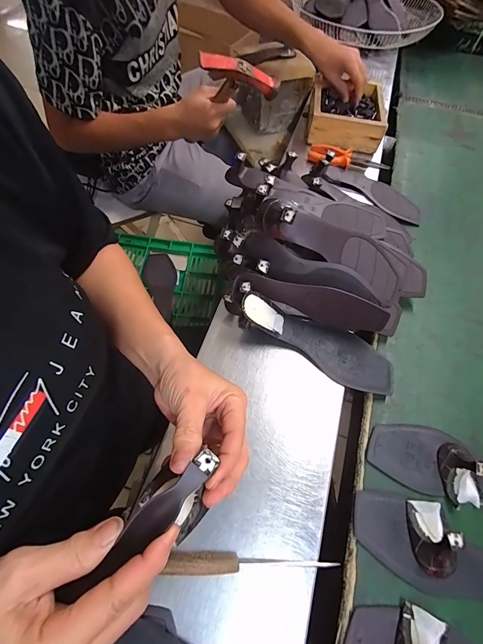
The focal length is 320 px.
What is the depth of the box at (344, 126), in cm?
68.5
